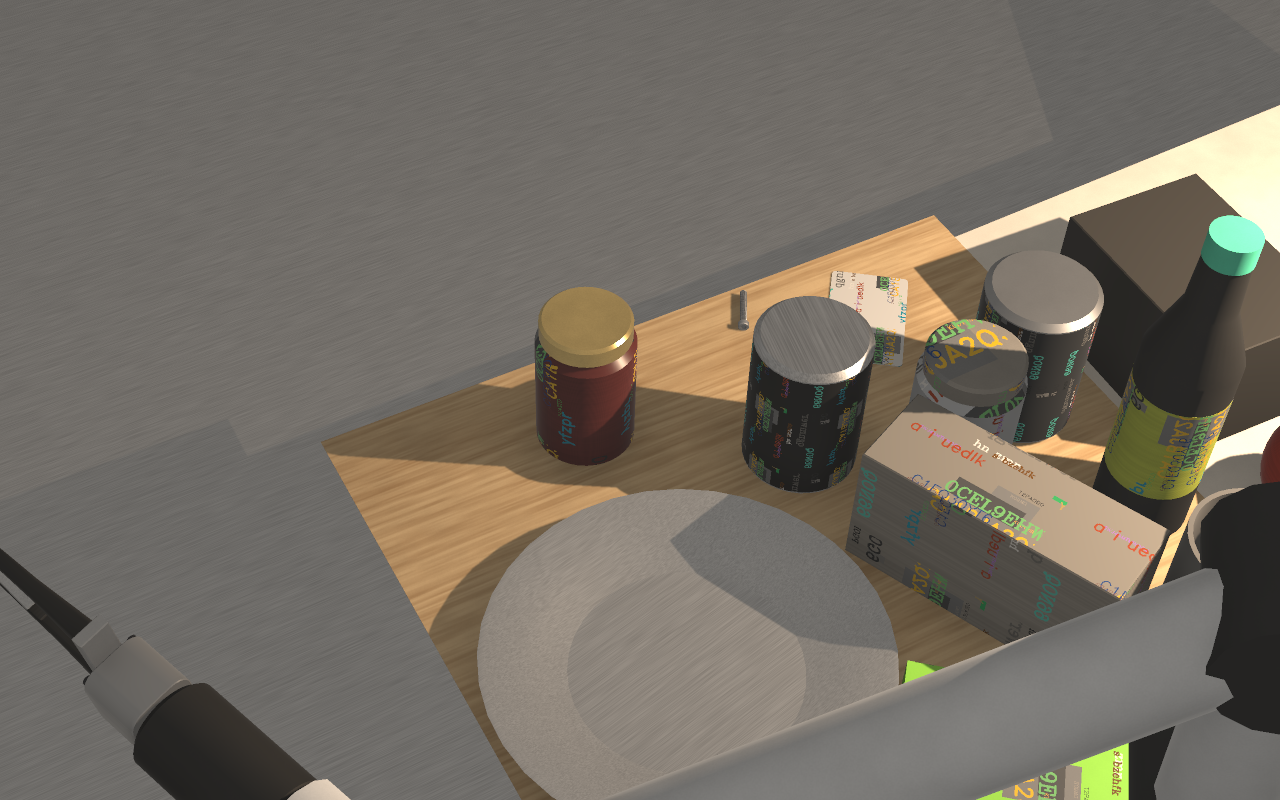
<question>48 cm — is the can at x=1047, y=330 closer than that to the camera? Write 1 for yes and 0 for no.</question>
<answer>0</answer>
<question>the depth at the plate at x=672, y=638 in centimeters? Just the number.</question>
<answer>106.7</answer>
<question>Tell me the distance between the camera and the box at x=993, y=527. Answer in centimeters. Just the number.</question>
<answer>101.8</answer>
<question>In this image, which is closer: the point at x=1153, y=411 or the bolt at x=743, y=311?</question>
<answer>point at x=1153, y=411</answer>
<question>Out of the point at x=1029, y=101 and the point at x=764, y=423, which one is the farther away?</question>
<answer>point at x=1029, y=101</answer>
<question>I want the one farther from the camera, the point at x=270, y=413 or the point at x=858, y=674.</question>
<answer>point at x=270, y=413</answer>
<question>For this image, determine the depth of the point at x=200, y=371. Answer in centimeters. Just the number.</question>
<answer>221.6</answer>
